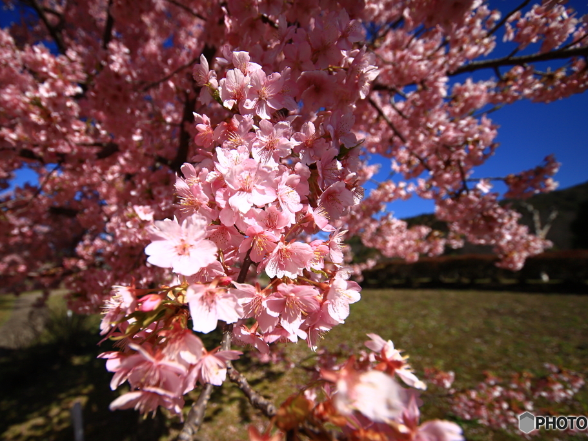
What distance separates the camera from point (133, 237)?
2.21 meters

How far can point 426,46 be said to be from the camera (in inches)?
136

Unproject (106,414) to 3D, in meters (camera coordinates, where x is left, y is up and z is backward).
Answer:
(3.14, -3.26, -4.47)

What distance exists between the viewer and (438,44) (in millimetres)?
3597

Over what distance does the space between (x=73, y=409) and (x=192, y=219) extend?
3849 millimetres

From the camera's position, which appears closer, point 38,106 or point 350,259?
point 38,106

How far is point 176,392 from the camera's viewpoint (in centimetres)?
68

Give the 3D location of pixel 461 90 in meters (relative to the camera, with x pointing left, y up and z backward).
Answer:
(-2.73, 2.11, -4.14)

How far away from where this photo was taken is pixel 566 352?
18.7 ft

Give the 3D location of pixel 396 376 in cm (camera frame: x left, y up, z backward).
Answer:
(-35, -53, -87)

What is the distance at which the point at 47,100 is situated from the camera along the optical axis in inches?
93.8

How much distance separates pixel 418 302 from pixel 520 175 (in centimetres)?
938

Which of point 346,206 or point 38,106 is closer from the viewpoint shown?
point 346,206

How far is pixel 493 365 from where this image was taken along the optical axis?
17.6ft

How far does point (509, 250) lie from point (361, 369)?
19.9 feet

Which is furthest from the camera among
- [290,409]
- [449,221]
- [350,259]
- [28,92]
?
[350,259]

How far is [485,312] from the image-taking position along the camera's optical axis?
908 centimetres

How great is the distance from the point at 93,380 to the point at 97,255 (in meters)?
2.94

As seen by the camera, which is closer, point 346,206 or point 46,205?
point 346,206

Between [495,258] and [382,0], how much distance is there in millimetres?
15865

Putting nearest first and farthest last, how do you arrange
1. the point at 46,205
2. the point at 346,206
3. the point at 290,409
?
1. the point at 290,409
2. the point at 346,206
3. the point at 46,205

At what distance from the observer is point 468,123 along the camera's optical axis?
302cm

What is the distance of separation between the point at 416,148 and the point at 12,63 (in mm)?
4952
